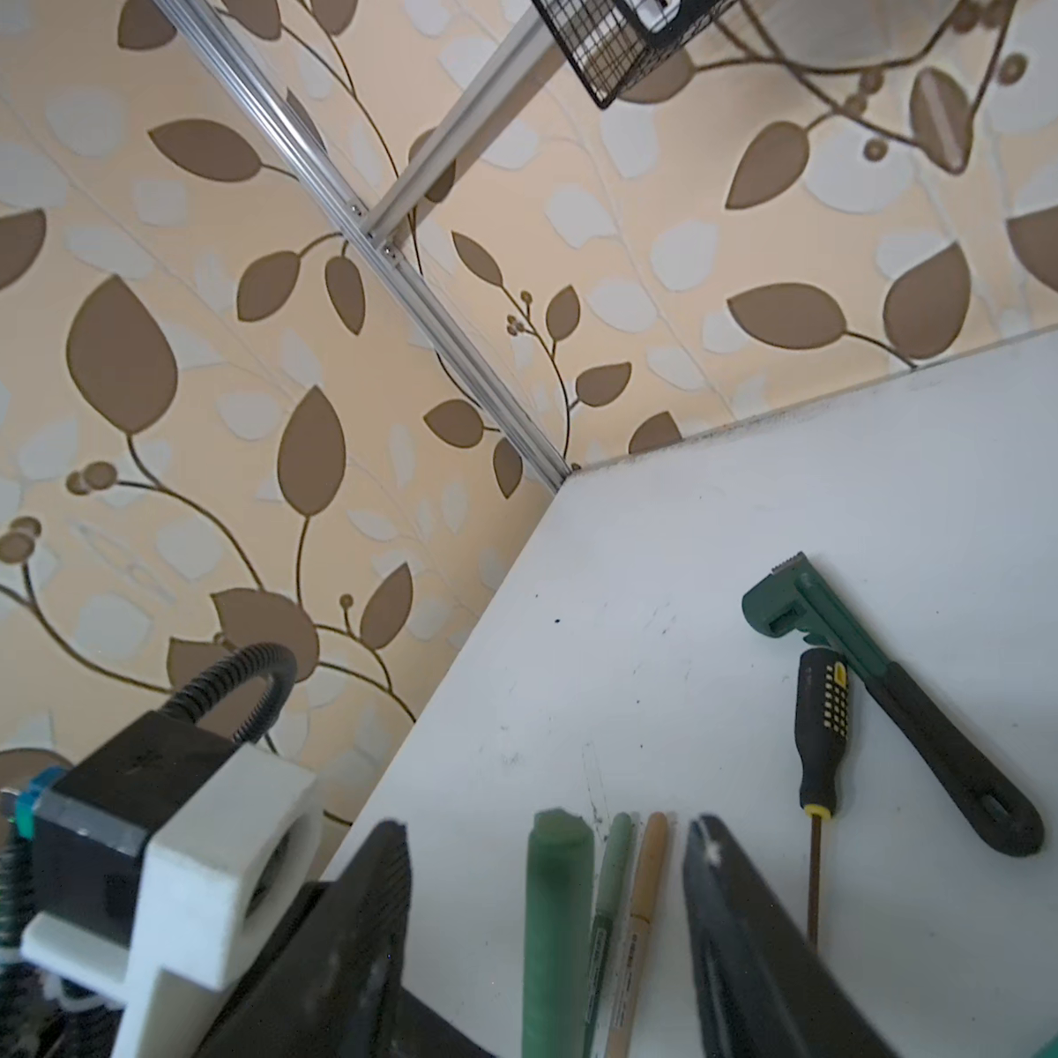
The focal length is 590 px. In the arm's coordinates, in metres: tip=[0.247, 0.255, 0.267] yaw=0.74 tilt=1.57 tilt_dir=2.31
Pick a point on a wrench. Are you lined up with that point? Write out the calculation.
Wrench: at (886, 687)
Going straight down, the gripper lands: below the image
Offset right in the image ≈ 0.067 m
Offset up in the image ≈ 0.196 m
Image right, in the arm's axes = (cos(yaw), sin(yaw)) = (cos(0.74), sin(0.74)) = (0.738, 0.674)
Image up, in the arm's axes = (-sin(yaw), cos(yaw)) = (-0.674, 0.738)
Move = offset right · image right + offset up · image up = 0.067 · (0.738, 0.674) + 0.196 · (-0.674, 0.738) = (-0.083, 0.190) m
New position = tip + move = (0.247, 0.255) + (-0.083, 0.190) = (0.164, 0.445) m
Length of the move = √((-0.083)² + 0.190²) = 0.207 m
Lined up (within 0.02 m)? 0.207 ≥ 0.02, so no
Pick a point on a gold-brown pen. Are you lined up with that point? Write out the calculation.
Gold-brown pen: at (650, 871)
Going straight down, the gripper lands: below the image
Offset right in the image ≈ -0.104 m
Offset up in the image ≈ 0.171 m
Image right, in the arm's axes = (cos(yaw), sin(yaw)) = (cos(0.74), sin(0.74)) = (0.738, 0.674)
Image up, in the arm's axes = (-sin(yaw), cos(yaw)) = (-0.674, 0.738)
Move = offset right · image right + offset up · image up = -0.104 · (0.738, 0.674) + 0.171 · (-0.674, 0.738) = (-0.192, 0.056) m
New position = tip + move = (0.247, 0.255) + (-0.192, 0.056) = (0.055, 0.311) m
Length of the move = √((-0.192)² + 0.056²) = 0.200 m
Lined up (within 0.02 m)? 0.200 ≥ 0.02, so no
